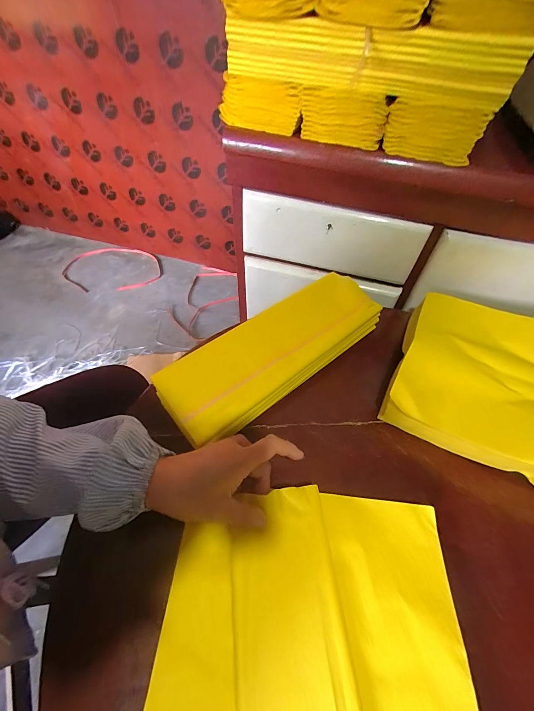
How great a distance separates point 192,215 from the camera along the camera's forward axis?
122.8cm

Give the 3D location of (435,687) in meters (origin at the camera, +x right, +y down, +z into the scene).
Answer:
(0.139, 0.274, 0.245)

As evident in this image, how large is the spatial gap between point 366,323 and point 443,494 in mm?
263

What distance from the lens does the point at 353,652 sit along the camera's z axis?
0.852ft

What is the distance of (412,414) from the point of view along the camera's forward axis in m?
0.373

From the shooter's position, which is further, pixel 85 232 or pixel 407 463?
pixel 85 232

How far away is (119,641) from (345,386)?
0.383 m

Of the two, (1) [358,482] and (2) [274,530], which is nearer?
(2) [274,530]

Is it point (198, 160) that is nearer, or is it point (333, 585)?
point (333, 585)

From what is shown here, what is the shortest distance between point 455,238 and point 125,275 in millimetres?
1265

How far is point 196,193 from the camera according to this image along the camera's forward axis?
3.717 ft

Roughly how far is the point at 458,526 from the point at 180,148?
4.084 ft

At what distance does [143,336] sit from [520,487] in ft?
3.662

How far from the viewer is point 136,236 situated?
140.4 cm

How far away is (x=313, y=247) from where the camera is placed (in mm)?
588

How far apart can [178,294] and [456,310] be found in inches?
43.17

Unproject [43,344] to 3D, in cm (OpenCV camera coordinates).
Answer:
(-84.9, -4.2, 113.2)

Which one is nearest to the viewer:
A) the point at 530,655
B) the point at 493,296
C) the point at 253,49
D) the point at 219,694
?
the point at 219,694

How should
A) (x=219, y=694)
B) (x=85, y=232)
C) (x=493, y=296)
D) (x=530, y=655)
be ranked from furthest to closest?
(x=85, y=232) > (x=493, y=296) > (x=530, y=655) > (x=219, y=694)

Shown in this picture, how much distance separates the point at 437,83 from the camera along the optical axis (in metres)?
0.361

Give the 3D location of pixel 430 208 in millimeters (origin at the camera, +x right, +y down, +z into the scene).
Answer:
(305, -275, 555)

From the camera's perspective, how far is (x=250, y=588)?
0.282 m

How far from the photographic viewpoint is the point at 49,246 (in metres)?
1.407
